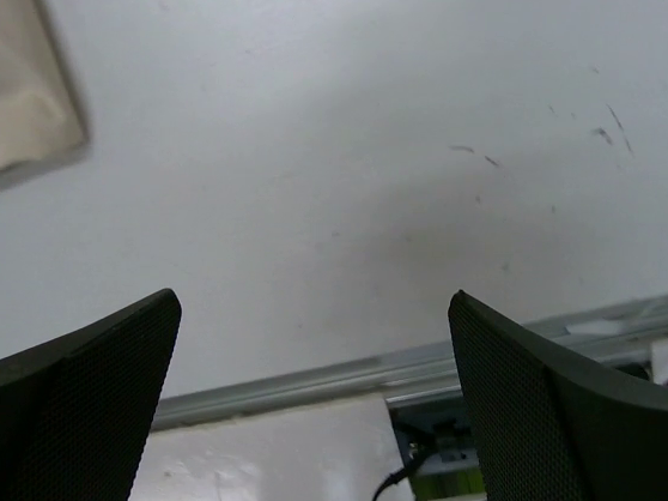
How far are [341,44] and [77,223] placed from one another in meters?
0.23

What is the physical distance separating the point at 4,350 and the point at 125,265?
0.15m

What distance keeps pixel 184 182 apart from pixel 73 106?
0.284ft

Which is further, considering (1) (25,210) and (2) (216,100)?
(1) (25,210)

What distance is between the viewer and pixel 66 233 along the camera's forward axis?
34.6 cm

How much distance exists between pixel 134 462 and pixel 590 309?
327 mm

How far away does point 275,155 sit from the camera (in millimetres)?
312

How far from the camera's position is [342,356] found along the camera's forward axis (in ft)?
1.22

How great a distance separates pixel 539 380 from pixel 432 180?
23.8 cm

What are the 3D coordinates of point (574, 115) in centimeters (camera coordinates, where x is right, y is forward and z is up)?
(14.9, 29.0, 8.4)

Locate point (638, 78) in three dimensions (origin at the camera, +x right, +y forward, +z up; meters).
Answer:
(0.183, 0.279, 0.103)

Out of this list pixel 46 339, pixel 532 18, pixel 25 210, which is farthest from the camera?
pixel 46 339

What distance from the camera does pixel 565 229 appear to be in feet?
1.04

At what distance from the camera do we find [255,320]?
1.196ft

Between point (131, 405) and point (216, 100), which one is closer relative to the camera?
point (131, 405)

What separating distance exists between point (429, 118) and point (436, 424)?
0.25 metres

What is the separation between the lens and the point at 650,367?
0.36 metres

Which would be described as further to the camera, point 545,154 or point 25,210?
point 25,210

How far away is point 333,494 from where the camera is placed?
42.8 centimetres

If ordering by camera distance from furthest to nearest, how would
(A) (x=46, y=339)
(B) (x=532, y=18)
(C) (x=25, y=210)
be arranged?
1. (A) (x=46, y=339)
2. (C) (x=25, y=210)
3. (B) (x=532, y=18)

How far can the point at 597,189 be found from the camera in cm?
30.6

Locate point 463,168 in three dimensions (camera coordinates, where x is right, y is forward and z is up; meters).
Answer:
(0.085, 0.307, 0.054)

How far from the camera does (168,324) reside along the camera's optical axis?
0.464ft
